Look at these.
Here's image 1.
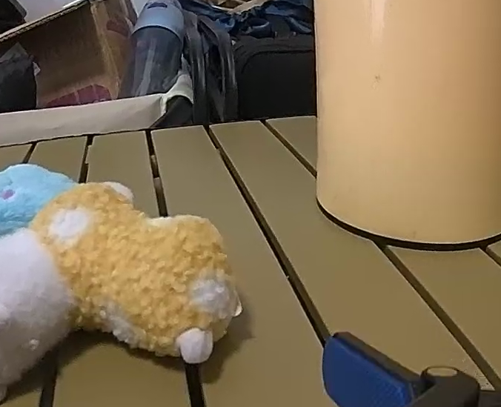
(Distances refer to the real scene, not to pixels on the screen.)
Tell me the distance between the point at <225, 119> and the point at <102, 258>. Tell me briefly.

Approximately 381 millimeters.

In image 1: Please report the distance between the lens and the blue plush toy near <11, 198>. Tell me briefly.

Depth: 317 millimeters.

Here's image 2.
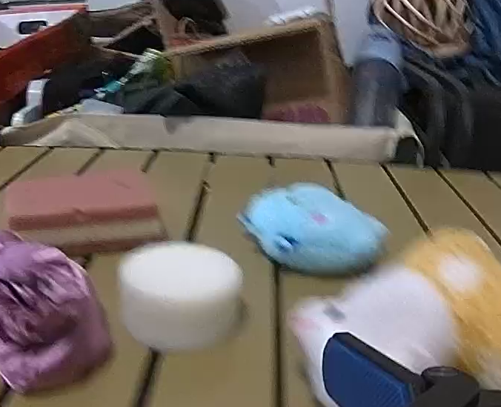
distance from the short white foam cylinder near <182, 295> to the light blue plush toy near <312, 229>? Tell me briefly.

roughly 110 millimeters

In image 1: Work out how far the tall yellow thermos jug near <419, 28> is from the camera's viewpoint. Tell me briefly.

I'd say 272 millimeters.

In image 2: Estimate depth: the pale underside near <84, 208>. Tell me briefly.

The pale underside near <84, 208> sits about 340 millimeters away.

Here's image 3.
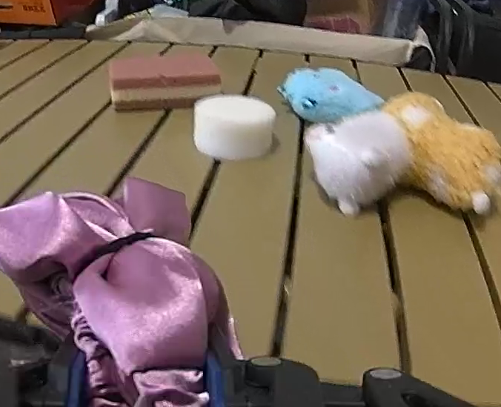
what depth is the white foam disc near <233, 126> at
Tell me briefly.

403 millimeters or so.

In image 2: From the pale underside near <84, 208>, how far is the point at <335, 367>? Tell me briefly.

I get 247 millimeters.

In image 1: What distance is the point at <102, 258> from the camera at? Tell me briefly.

Roughly 215 millimeters from the viewpoint.

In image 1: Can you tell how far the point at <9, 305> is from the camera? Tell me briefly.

Maybe 193 millimeters.

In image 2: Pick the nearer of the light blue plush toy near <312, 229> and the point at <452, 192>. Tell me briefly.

The light blue plush toy near <312, 229> is closest.

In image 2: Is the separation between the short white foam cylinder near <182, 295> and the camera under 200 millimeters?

no

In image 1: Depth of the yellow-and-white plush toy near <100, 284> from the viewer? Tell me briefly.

Approximately 213 millimeters.

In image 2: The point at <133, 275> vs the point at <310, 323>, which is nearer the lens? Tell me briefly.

The point at <310, 323> is closer to the camera.

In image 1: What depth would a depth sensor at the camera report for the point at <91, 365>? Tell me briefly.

Estimated at 222 millimeters.

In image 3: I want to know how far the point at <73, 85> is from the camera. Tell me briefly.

561 millimeters.

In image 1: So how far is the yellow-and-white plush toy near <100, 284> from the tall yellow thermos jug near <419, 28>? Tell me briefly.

Looks like 203 millimeters.

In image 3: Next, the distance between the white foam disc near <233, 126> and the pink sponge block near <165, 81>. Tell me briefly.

Somewhere around 116 millimeters.

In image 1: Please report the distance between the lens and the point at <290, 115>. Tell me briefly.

That's 618 millimeters.

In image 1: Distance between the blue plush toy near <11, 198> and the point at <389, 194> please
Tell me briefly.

My estimate is 227 millimeters.

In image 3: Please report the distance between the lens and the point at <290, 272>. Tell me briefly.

Approximately 301 millimeters.

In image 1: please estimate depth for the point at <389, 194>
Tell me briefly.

About 309 millimeters.

